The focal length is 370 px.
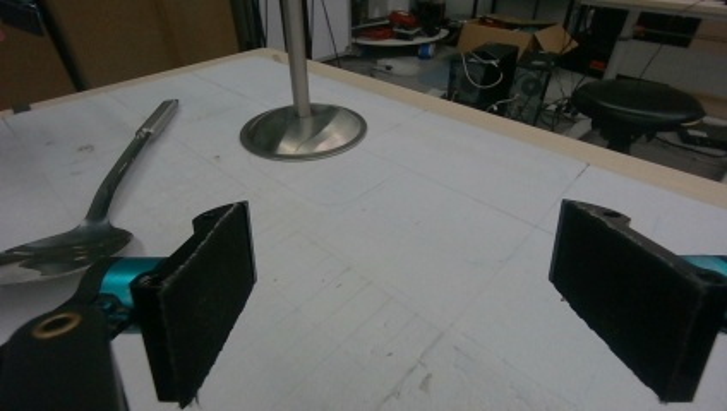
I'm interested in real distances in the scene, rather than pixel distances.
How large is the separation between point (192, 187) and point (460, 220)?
0.245 meters

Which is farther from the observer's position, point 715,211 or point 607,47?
point 607,47

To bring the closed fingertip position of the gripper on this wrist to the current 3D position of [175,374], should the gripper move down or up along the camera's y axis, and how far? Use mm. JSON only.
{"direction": "down", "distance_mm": 23}

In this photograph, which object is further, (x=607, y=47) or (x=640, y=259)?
(x=607, y=47)

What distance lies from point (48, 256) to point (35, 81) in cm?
181.7

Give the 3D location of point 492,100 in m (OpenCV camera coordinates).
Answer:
(0.592, -0.479, 1.702)

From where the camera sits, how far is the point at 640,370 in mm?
72

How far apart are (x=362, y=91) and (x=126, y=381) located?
0.447 meters

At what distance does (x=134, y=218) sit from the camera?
313 millimetres

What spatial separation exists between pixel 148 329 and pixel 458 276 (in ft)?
0.720

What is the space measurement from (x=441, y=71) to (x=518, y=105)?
1.169m

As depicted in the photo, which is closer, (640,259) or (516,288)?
(640,259)

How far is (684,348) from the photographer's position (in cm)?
6.3

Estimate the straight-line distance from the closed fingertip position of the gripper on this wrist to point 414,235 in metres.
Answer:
0.182

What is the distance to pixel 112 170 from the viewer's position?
1.162 feet

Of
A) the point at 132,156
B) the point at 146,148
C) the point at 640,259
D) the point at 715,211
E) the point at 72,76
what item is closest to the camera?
the point at 640,259

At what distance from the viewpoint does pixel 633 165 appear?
37.0 centimetres

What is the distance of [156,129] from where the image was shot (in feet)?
1.420

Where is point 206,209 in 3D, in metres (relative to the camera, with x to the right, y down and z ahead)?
(-0.135, 0.004, 0.321)

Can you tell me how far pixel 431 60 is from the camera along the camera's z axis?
2.922m

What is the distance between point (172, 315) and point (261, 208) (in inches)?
10.36

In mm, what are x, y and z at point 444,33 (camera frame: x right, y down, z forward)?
(672, -1418, 3067)

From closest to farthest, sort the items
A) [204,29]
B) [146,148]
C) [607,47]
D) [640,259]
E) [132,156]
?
1. [640,259]
2. [132,156]
3. [146,148]
4. [204,29]
5. [607,47]

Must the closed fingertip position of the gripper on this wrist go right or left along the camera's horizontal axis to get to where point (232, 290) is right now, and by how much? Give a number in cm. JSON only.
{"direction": "left", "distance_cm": 4.0}

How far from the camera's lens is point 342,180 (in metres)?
0.354

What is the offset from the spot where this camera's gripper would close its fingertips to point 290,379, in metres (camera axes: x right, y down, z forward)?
(-0.048, 0.088, 0.088)

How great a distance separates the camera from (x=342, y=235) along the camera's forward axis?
29.2cm
